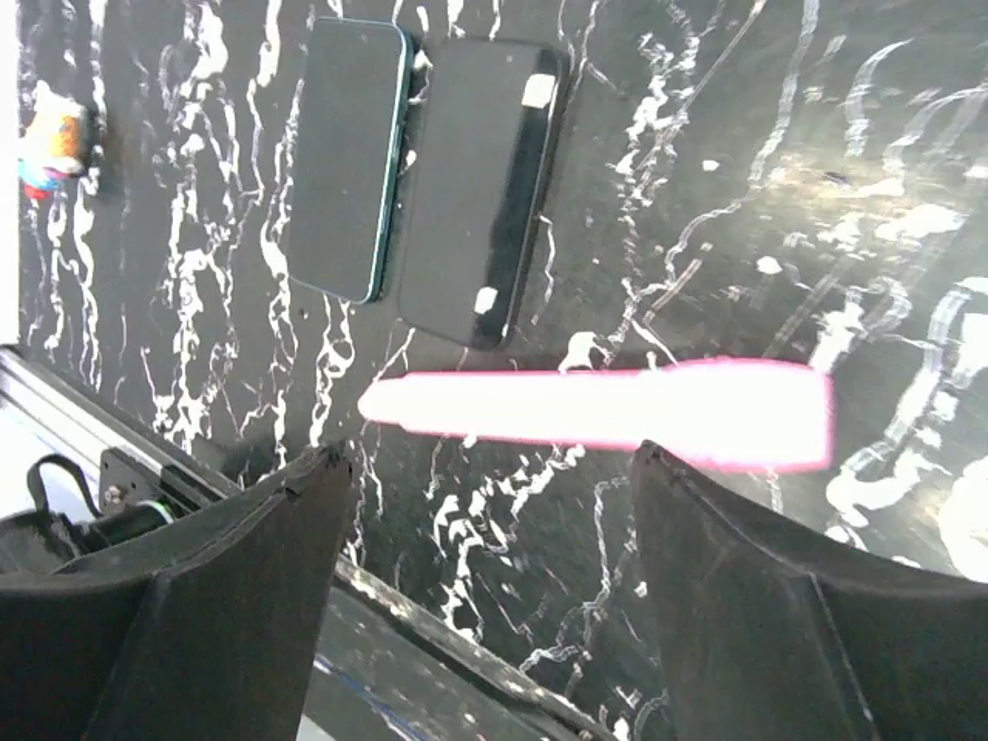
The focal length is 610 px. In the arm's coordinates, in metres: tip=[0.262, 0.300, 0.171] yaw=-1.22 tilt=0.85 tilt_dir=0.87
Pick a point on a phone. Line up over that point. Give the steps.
Phone: pixel (496, 91)
Going straight down, the gripper lands at: (632, 387)
Offset right in the image ≈ -0.081 m
Offset up in the image ≈ 0.135 m
Image right, in the arm's axes = (cos(yaw), sin(yaw)) = (cos(-1.22), sin(-1.22)) = (0.344, -0.939)
Image up, in the arm's axes = (-sin(yaw), cos(yaw)) = (0.939, 0.344)
Move = offset right × image right + offset up × image up = -0.081 × (0.344, -0.939) + 0.135 × (0.939, 0.344) = (0.099, 0.122) m
New position = tip + move = (0.262, 0.300) + (0.099, 0.122) = (0.361, 0.422) m
Distance to move = √(0.099² + 0.122²) = 0.157 m
Lined up before moving (within 0.02 m)? 0.157 ≥ 0.02, so no
